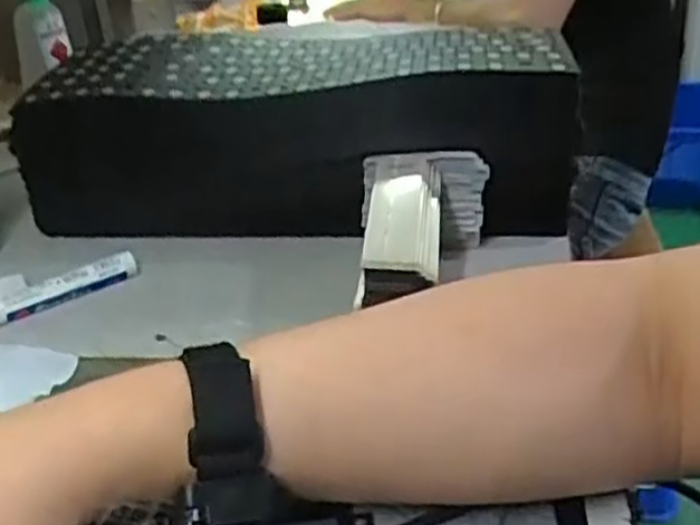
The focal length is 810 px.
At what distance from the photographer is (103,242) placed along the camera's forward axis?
23.22 inches

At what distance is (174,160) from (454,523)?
13.13 inches

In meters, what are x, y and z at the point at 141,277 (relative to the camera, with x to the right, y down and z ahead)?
(-0.139, 0.010, 0.534)

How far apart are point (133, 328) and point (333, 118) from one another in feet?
0.609

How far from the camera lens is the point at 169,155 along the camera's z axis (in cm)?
55.8

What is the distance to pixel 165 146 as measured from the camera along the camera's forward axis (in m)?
0.553

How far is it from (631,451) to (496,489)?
5.3cm

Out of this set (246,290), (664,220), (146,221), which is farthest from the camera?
(664,220)

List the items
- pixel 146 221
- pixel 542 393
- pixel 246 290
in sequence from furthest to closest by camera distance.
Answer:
pixel 146 221, pixel 246 290, pixel 542 393

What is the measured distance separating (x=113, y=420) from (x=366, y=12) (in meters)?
0.965

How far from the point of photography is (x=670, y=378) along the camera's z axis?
303 millimetres

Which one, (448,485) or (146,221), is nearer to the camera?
(448,485)

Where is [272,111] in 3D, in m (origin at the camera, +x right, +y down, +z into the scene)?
(-0.051, -0.100, 0.532)

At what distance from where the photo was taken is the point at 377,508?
0.328 m

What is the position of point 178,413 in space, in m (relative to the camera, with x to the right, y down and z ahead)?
(-0.061, 0.054, 0.286)

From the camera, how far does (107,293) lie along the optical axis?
51.7 cm

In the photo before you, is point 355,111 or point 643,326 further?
point 355,111

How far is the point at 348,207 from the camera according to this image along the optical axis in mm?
516

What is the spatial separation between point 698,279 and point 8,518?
10.25 inches

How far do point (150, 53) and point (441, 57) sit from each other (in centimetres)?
22.1

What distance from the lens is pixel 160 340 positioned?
0.476 meters

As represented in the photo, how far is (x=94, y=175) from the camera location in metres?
0.574

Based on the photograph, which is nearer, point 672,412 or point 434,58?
point 672,412
